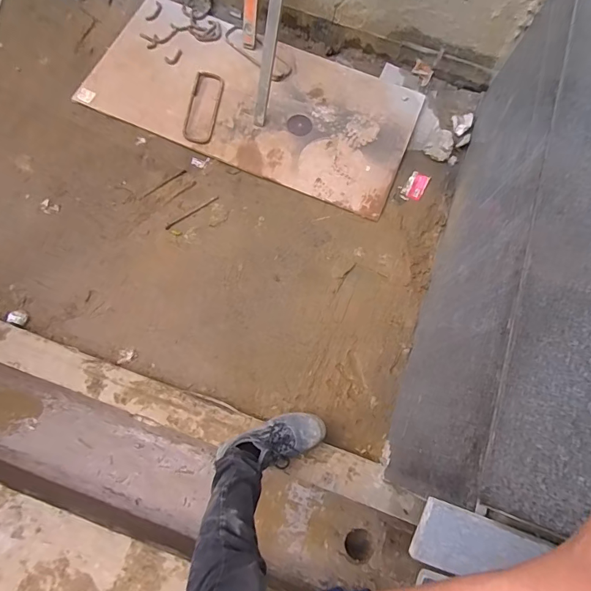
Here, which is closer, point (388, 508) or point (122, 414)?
point (388, 508)

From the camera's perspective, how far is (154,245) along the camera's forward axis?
1.38 m

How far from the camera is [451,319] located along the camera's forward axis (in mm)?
1020

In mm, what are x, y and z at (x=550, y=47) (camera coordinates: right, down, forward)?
(668, -651, 1038)

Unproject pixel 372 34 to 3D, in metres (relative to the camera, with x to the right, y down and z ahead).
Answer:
(0.312, -1.059, 1.607)

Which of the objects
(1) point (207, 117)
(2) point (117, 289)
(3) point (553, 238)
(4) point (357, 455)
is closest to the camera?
(3) point (553, 238)

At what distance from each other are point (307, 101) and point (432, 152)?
1.763 feet

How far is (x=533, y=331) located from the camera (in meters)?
0.65

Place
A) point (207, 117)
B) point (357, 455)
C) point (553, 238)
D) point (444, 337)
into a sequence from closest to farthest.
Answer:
point (553, 238), point (444, 337), point (357, 455), point (207, 117)

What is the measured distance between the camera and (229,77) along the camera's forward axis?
1.60m

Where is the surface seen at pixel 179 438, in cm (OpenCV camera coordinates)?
(-40.0, 49.3, 136.5)

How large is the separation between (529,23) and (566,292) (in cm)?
126.6

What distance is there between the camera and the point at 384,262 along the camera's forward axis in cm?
139.3

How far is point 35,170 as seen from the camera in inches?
54.94

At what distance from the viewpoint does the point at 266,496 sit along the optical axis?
1.33 metres

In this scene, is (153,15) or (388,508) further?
(153,15)

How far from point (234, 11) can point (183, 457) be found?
1.82 m

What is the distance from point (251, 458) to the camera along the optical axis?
98.9 centimetres

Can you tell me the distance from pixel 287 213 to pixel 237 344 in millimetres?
507

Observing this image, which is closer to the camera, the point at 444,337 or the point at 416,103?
the point at 444,337

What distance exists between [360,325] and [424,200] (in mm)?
547

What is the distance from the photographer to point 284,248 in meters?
1.39

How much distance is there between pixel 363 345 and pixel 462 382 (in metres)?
0.49
